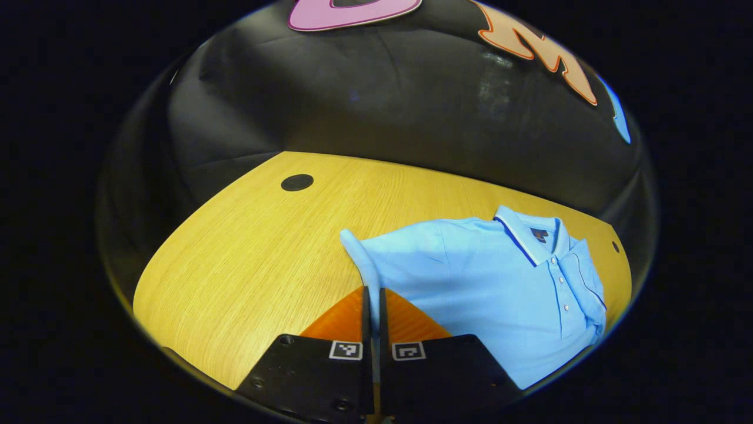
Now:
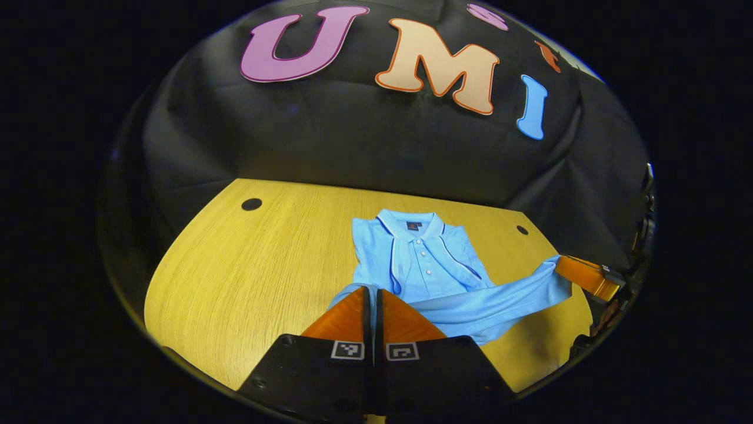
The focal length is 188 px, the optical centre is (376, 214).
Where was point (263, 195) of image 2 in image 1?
[316, 171]
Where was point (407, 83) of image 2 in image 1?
[515, 46]
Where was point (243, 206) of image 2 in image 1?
[285, 183]
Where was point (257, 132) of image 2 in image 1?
[314, 86]
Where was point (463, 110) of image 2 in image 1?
[575, 94]
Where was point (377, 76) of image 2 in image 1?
[480, 31]
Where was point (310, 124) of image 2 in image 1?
[394, 75]
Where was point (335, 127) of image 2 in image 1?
[430, 82]
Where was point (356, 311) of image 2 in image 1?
on the gripper
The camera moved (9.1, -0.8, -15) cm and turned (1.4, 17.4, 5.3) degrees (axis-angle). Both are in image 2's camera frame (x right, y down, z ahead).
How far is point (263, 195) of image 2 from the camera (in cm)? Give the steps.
In image 1: (316, 171)
Lens distortion: too large to triangulate
Depth by eye ≈ 40.7 cm
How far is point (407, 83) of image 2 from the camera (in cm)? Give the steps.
In image 1: (515, 46)
Lens distortion: too large to triangulate
Depth by eye ≈ 32.4 cm
